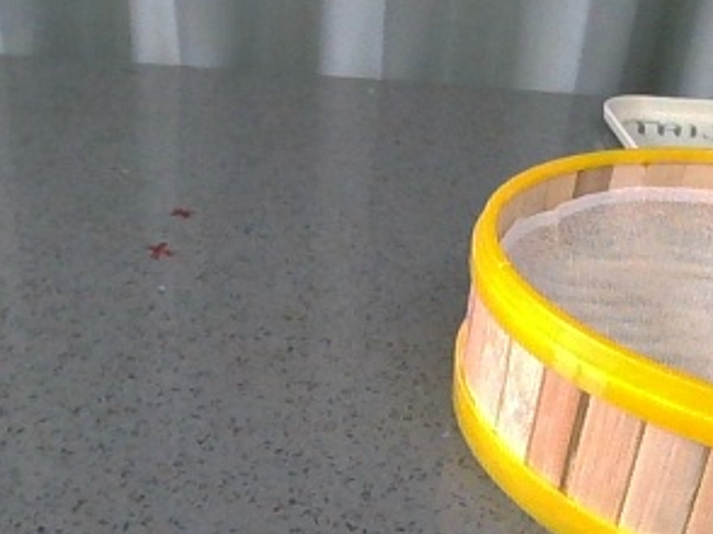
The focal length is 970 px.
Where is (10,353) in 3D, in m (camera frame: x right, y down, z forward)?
(-0.133, 0.033, 0.365)

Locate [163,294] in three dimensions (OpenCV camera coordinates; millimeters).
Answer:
(-84, 12, 420)

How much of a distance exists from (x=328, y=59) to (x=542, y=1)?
0.542 ft

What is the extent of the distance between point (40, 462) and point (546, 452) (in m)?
0.160

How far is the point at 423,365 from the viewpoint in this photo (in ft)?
1.239

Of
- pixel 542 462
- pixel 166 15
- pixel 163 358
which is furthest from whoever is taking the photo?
pixel 166 15

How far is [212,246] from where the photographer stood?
47.0 centimetres

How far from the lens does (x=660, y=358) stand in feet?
1.093

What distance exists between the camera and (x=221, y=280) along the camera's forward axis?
0.436m

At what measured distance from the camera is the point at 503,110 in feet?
2.447

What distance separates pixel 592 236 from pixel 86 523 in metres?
0.236

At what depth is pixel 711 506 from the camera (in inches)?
9.91

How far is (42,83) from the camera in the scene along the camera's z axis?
2.371 ft

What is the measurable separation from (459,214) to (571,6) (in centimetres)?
28.5

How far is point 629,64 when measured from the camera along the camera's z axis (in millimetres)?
773

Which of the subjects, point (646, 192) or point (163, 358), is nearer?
point (163, 358)

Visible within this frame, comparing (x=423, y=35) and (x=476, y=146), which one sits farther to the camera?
(x=423, y=35)

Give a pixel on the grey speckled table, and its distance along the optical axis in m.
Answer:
[37, 355], 0.365 m
